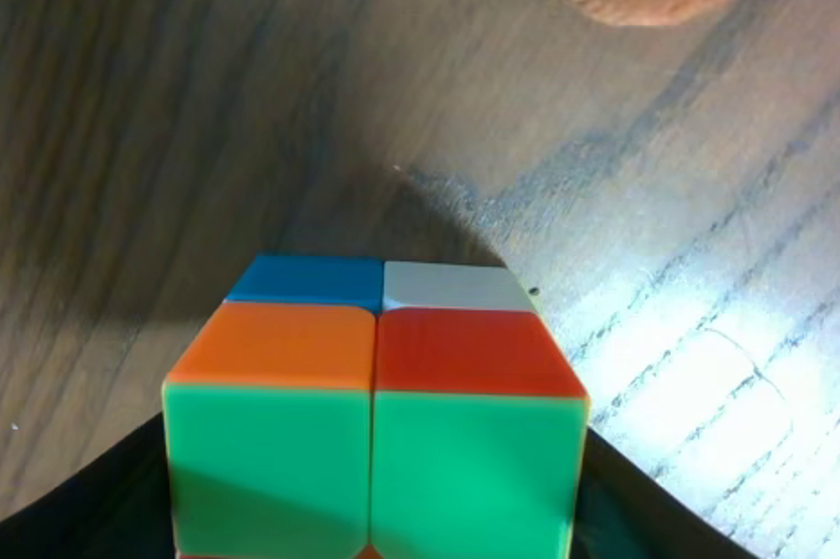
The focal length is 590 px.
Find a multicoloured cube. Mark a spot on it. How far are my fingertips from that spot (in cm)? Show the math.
Where the fingertips would meet: at (364, 447), depth ≈ 9.5 cm
Multicoloured cube: at (377, 397), depth ≈ 6.8 cm
Ahead = object depth - fingertip depth = 6.8 - 9.5 = -2.7 cm
Right of the fingertips ≈ 0.2 cm
Down from the fingertips ≈ -1.5 cm
Distance = sqrt(ahead^2 + right^2 + down^2) = sqrt((-2.7)^2 + 0.2^2 + (-1.5)^2) = 3.1 cm
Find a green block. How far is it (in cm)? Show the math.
Pixel: (269, 444)
Opposite edges: (170, 470), (366, 474)
Apparent size = sqrt((366 - 170)^2 + (474 - 470)^2) = 196 px
Actual size ≈ 2.4 cm
Distance = focal length * actual size / apparent size = 590 * 2.4 / 196 = 7.2 cm
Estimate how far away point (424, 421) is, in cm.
6.9
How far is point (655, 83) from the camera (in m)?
0.10
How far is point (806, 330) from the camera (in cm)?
11.3
